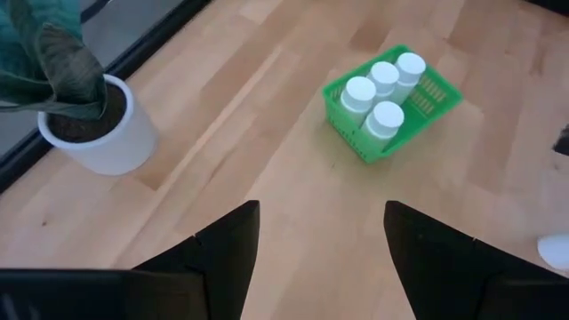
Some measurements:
Prompt: Depth check: is the point at (528, 31) in front of the point at (84, 70) from the camera's point of view?
Response: No

Prompt: Okay, the point at (420, 245) versus the point at (80, 60): which one's closer to the camera?
Response: The point at (420, 245)

Prompt: What distance separates the point at (183, 118) from the camera? (in cm)
Response: ~39.3 centimeters

Prompt: is the camera less than 10 centimeters away from the point at (427, 202)
Response: No

Prompt: Give the depth of the point at (123, 204) relative to the camera. (in cm)
Response: ~33.7 centimeters

